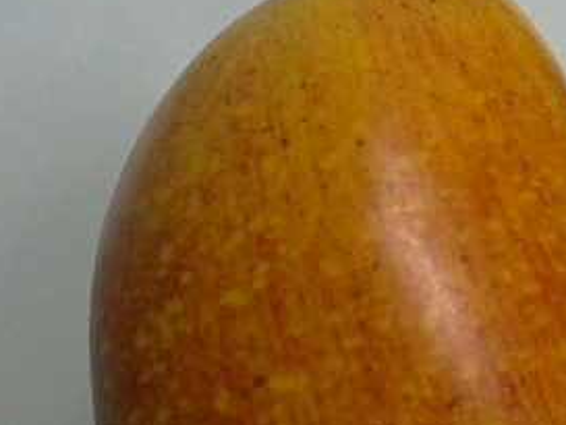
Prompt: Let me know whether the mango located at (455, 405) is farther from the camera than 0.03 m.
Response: Yes

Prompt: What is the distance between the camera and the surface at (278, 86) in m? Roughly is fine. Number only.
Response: 0.07

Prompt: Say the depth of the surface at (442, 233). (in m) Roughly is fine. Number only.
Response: 0.06

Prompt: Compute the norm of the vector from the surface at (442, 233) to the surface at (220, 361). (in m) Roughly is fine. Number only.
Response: 0.02

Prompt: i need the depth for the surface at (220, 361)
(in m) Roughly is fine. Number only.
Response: 0.06

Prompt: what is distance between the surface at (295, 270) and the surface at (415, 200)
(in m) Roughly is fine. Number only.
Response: 0.01

